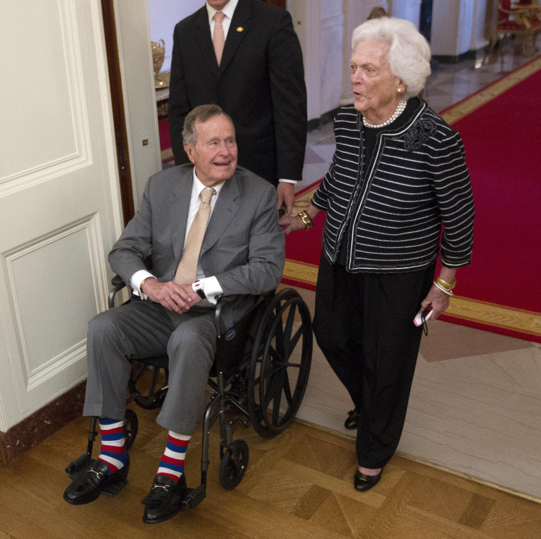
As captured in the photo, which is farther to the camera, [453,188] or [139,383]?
[139,383]

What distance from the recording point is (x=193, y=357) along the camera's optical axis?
2154mm

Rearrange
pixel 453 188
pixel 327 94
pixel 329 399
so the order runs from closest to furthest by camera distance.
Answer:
1. pixel 453 188
2. pixel 329 399
3. pixel 327 94

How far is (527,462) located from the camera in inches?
98.6

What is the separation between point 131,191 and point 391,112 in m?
1.27

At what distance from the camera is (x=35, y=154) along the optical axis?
2400 mm

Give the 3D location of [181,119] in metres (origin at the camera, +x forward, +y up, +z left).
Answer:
(2.83, 0.62, 0.36)

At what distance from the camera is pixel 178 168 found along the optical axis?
2465 millimetres

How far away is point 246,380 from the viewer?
2.47 m

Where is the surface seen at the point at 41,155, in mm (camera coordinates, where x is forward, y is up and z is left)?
(2430, 402, 804)

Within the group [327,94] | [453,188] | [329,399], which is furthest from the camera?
[327,94]

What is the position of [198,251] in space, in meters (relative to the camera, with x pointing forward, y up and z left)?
(2.36, 0.06, 0.25)

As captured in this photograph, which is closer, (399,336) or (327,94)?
(399,336)

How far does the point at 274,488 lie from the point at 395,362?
0.62 m

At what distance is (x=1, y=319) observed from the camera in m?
2.39

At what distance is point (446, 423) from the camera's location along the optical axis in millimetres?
2734

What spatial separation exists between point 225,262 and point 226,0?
102cm

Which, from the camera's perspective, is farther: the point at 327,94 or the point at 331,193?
the point at 327,94

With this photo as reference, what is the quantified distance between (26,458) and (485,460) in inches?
66.6

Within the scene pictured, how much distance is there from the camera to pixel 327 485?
241 centimetres

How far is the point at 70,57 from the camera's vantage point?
8.07ft

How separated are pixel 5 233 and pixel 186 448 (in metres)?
0.95

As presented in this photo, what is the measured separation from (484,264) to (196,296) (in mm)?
2280
